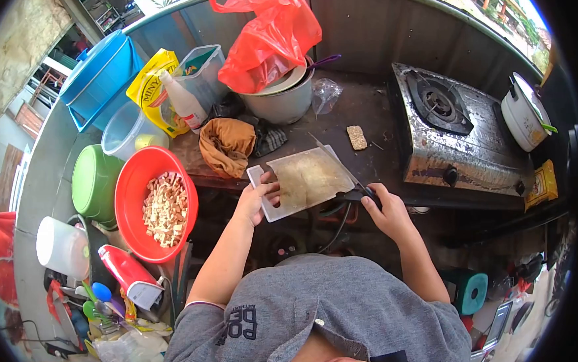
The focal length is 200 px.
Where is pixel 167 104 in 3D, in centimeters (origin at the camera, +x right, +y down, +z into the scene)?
(-40.1, -25.7, 55.3)

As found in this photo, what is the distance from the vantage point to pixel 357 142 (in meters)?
0.545

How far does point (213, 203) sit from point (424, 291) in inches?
44.01

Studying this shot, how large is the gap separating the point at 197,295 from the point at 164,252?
289 millimetres

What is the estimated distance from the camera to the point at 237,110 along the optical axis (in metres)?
0.583

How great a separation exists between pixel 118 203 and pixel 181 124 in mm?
356

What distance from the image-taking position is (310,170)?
50.2cm

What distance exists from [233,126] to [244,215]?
0.247 m

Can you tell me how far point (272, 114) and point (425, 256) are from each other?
0.509 metres

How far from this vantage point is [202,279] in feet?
1.087

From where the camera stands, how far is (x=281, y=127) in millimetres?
589

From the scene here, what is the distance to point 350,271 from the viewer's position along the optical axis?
10.22 inches

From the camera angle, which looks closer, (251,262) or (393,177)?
(393,177)

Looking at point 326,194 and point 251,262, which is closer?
point 326,194

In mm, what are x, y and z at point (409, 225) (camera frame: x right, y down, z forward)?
(227, 83, 326)

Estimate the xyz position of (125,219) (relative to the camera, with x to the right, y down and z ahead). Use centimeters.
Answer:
(-53.5, 13.0, 49.9)

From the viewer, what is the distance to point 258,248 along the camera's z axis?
1.280 metres

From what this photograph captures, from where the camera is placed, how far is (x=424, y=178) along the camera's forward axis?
0.438m

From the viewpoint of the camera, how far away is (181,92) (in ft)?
1.487

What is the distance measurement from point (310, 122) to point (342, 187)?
224 millimetres
